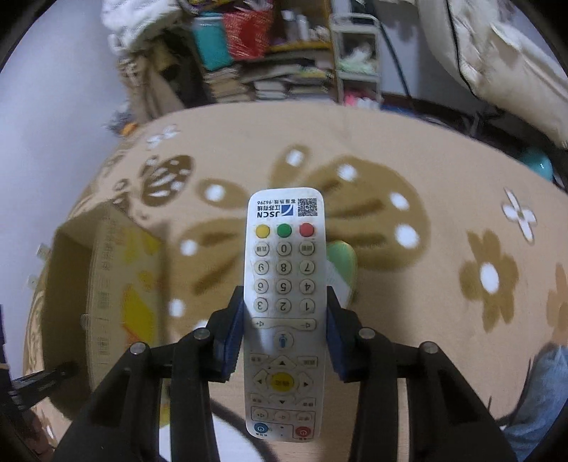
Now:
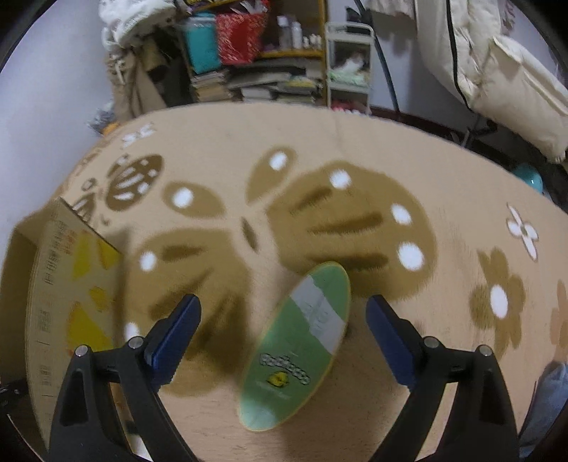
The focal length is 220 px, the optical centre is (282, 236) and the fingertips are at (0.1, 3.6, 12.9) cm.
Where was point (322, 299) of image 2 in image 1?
[333, 270]
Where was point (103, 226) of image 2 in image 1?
[143, 221]
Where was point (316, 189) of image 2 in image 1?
[327, 181]
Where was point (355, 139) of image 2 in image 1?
[361, 134]
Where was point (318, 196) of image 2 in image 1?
[329, 187]
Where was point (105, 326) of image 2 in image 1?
[152, 303]
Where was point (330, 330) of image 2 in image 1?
[339, 294]
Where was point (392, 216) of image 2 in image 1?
[392, 203]
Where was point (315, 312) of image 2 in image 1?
[327, 281]
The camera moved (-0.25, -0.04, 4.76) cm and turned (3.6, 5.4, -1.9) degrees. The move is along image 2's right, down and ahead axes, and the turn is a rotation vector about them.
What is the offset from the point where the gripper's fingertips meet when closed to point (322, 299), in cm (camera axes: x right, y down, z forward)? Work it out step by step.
Same point in image 1: (333, 270)
Lens distortion: too large to triangulate
Depth by eye ≈ 15.8 cm
Right of the camera ≈ 3.0 cm
Down from the camera ≈ 4.7 cm
From the fingertips = (right, down, depth) − fingertips = (3.0, 4.7, 15.8) − (0.1, 3.6, 12.9) = (2.9, 1.1, 2.9) cm
Would closing now pinch that exact spot? no
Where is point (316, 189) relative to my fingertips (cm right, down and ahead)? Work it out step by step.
Same point in image 1: (327, 181)
Lens distortion: small
Corrected for the turn = (327, 181) rotated by (-3.6, -5.4, 1.9) degrees = (307, 197)
Parallax in x = 307 − 316 = -9 px, too small to triangulate
Depth by eye ≈ 22.0 cm
Right of the camera = (x − centre x) × depth ÷ focal length = (316 − 282) × 22.0 ÷ 220 = 3.4 cm
Down from the camera = (y − centre y) × depth ÷ focal length = (189 − 236) × 22.0 ÷ 220 = -4.7 cm
From the fingertips = (right, down, depth) − fingertips = (3.4, -4.7, 22.0) − (0.1, 3.6, 12.9) = (3.3, -8.3, 9.1) cm
Would closing now pinch that exact spot? no
